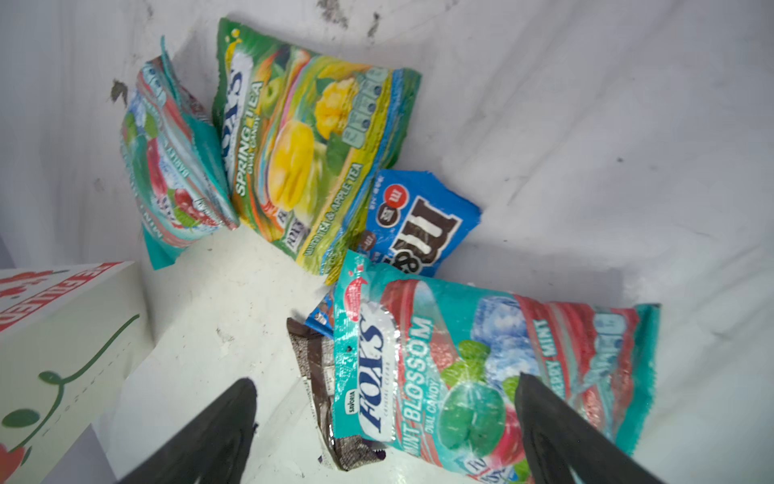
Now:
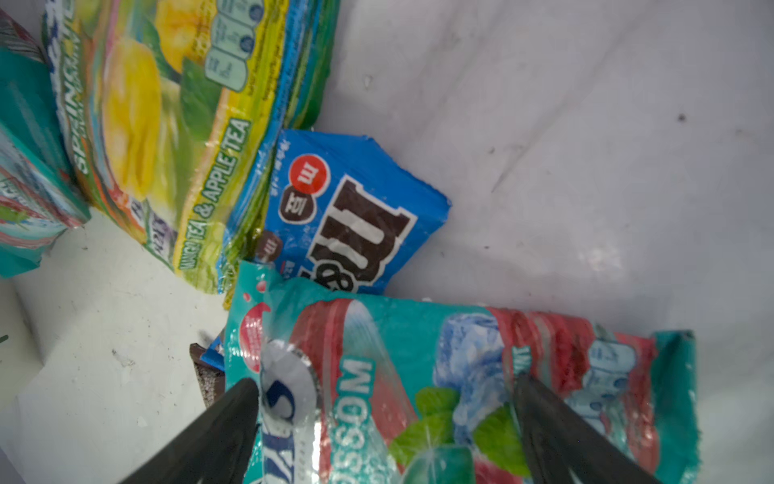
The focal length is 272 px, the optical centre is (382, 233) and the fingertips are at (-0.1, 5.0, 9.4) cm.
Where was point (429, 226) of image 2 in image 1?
[469, 225]
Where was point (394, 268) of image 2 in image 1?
[446, 253]
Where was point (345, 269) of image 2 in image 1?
[414, 255]
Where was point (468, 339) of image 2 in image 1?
[496, 311]
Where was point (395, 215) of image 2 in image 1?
[448, 219]
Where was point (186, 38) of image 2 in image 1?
[332, 121]
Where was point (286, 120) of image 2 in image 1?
[380, 163]
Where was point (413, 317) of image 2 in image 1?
[460, 294]
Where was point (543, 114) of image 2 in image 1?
[538, 157]
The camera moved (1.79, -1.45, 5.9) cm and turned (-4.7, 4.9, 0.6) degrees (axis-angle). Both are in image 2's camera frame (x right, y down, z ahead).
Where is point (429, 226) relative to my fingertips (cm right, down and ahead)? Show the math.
In image 1: (469, 225)
Lens distortion: small
With the camera's turn undone = (469, 225) rotated by (4.7, -4.9, -0.6) degrees = (444, 202)
Shift in y = 202 - 226 = -24 px
Pixels from centre = 202 - 233 = -31 px
Depth = (focal length * move down - pixels from centre * move ahead) / shift = (272 * (-1.45) - (-31) * 5.9) / (-24) = (-394.4 - (-182.9)) / (-24) = -211.5 / (-24) = 8.8 cm
Right of the camera = (x - centre x) * depth / focal length = (429 - 382) * 8.8 / 272 = 1.5 cm
Down from the camera = (y - centre y) * depth / focal length = (226 - 233) * 8.8 / 272 = -0.2 cm
From the fingertips = (right, down, depth) - fingertips = (1.5, -0.2, 8.8) - (-0.1, 5.0, 9.4) = (1.6, -5.2, -0.6) cm
If I closed now, would that point be between the fingertips? no
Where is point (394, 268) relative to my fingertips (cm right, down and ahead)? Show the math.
In image 1: (446, 253)
Lens distortion: small
With the camera's turn undone = (446, 253) rotated by (4.7, -4.9, -0.6) degrees = (422, 230)
Shift in y = 230 - 268 = -38 px
Pixels from centre = 230 - 233 = -3 px
Depth = (focal length * move down - pixels from centre * move ahead) / shift = (272 * (-1.45) - (-3) * 5.9) / (-38) = (-394.4 - (-17.7)) / (-38) = -376.7 / (-38) = 9.9 cm
Right of the camera = (x - centre x) * depth / focal length = (394 - 382) * 9.9 / 272 = 0.4 cm
Down from the camera = (y - centre y) * depth / focal length = (268 - 233) * 9.9 / 272 = 1.3 cm
From the fingertips = (right, down, depth) - fingertips = (0.4, 1.3, 9.9) - (-0.1, 5.0, 9.4) = (0.5, -3.7, 0.5) cm
If I closed now, would that point be between the fingertips? no
